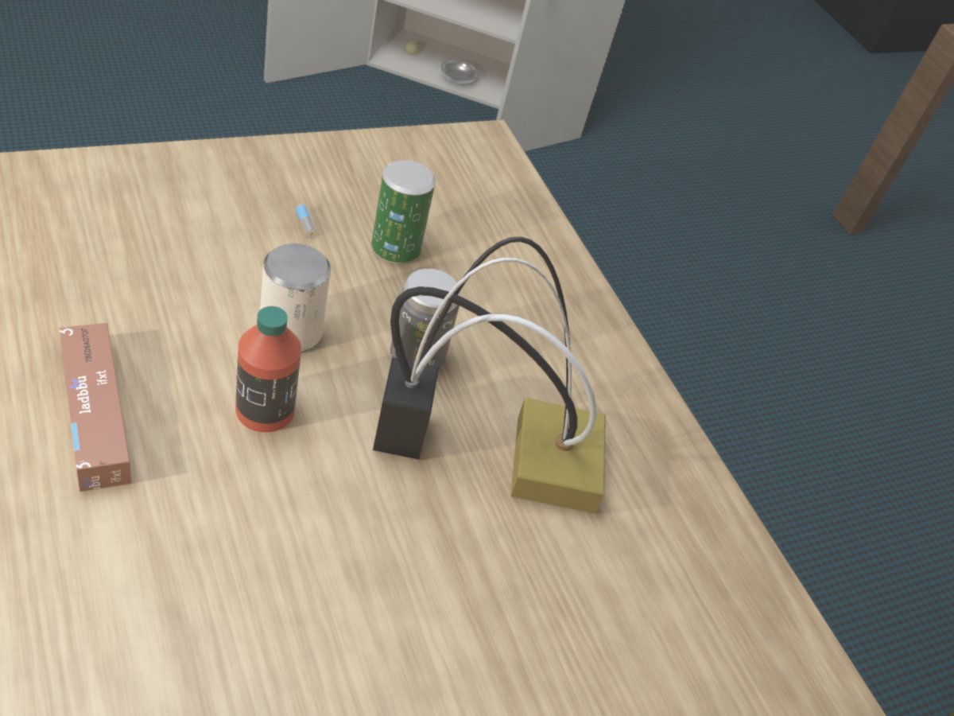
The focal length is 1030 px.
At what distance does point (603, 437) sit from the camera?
1153 millimetres

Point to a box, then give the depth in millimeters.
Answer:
(95, 407), 1046 millimeters

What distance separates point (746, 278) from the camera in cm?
254.9

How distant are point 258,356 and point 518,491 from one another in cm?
31.1

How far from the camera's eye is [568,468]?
111.3cm

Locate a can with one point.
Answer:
(402, 211)

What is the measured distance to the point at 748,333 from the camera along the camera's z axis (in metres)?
2.410

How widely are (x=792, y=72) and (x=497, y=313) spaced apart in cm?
239.9

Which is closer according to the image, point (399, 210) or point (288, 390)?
point (288, 390)

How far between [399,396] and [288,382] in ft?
0.379

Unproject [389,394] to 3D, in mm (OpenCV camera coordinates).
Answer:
(-91, 38, 1072)

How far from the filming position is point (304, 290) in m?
1.124

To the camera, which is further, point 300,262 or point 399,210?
point 399,210

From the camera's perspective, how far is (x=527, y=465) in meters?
1.104

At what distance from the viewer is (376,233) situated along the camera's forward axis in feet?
4.323

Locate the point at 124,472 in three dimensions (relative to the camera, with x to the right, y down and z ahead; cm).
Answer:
(-34.9, 11.3, 102.0)

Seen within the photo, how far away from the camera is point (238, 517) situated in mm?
1036

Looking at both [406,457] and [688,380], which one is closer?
[406,457]

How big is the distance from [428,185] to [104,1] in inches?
77.67
